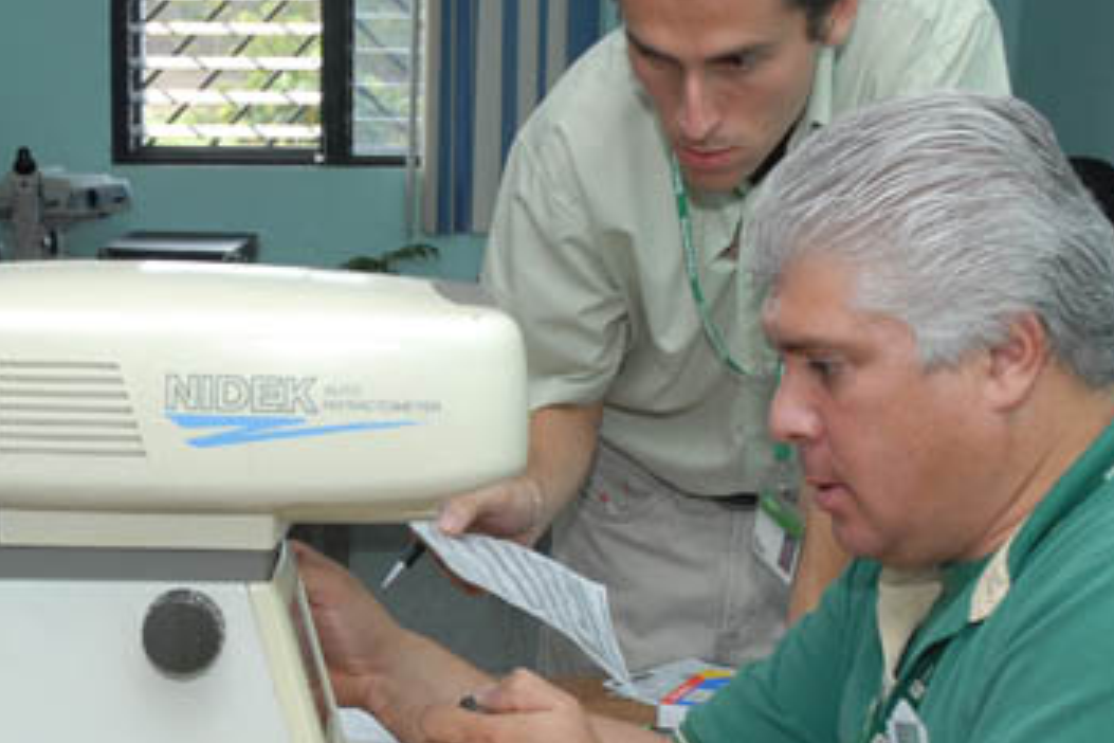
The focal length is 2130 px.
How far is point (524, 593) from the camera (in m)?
1.765
